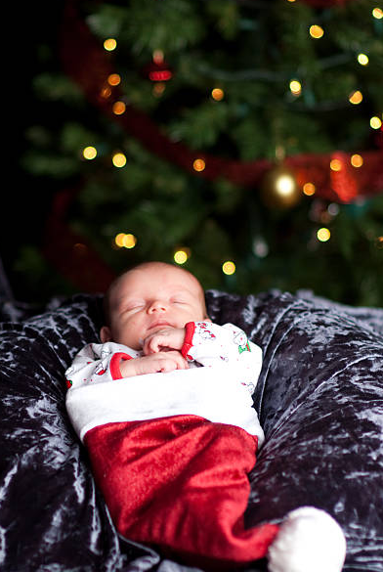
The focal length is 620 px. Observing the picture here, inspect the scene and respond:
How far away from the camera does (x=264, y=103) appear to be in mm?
2628

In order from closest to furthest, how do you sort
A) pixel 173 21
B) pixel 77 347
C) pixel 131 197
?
pixel 77 347 → pixel 173 21 → pixel 131 197

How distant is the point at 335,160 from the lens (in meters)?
2.47

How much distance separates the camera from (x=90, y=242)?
2.88m

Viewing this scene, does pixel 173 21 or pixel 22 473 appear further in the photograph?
pixel 173 21

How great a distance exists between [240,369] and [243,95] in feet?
4.89

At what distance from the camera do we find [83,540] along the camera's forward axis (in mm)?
1144

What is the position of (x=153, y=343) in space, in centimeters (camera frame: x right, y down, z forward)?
(-9, 13, 141)

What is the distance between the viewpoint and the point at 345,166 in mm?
2467

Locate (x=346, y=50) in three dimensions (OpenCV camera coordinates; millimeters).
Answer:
(631, -959, 2508)

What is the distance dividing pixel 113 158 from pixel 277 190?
30.3 inches

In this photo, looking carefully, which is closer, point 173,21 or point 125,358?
point 125,358

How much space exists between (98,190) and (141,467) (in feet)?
6.06

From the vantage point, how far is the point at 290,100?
2658 mm

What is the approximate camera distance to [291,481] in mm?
1169

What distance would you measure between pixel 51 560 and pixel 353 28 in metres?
2.12

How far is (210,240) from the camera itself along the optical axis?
2817 mm

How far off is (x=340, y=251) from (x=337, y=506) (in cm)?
180

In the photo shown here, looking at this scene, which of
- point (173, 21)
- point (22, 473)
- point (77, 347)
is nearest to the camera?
point (22, 473)

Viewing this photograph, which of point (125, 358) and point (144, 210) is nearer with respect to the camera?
point (125, 358)

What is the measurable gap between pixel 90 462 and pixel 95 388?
0.51 feet

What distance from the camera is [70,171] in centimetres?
286

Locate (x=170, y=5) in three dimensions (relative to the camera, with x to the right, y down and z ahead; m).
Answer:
(-0.08, -1.09, 2.39)
